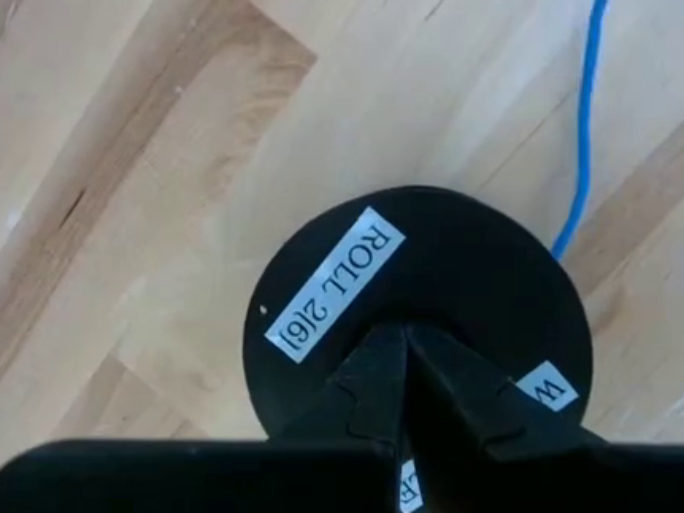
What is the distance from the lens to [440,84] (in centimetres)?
12.1

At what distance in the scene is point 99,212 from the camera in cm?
13.5

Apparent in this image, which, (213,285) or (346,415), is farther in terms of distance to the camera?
(213,285)

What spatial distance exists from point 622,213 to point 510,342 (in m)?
0.043

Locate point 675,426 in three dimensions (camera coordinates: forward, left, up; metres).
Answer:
(0.123, -0.081, -0.041)

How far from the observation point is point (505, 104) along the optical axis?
0.120 metres

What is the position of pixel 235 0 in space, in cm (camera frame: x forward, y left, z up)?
(12.4, 2.6, 6.2)

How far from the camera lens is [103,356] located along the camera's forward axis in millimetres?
139

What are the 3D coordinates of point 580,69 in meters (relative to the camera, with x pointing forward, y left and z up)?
(0.117, -0.054, 0.043)

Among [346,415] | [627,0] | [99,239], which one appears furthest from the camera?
[99,239]

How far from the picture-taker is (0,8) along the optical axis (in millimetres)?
132

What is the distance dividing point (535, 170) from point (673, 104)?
3.3 cm

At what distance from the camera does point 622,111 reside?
0.117 meters

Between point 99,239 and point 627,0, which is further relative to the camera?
point 99,239

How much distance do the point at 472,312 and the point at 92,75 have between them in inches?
4.35

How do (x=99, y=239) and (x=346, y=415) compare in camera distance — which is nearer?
(x=346, y=415)

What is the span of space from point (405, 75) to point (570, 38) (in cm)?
3.8

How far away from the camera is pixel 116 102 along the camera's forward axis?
0.429 feet

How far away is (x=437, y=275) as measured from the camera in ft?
0.348

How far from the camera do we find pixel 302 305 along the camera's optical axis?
11.4 cm

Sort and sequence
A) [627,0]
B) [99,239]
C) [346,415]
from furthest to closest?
[99,239] → [627,0] → [346,415]

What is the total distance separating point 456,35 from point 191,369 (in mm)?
107

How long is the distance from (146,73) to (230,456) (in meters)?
0.119
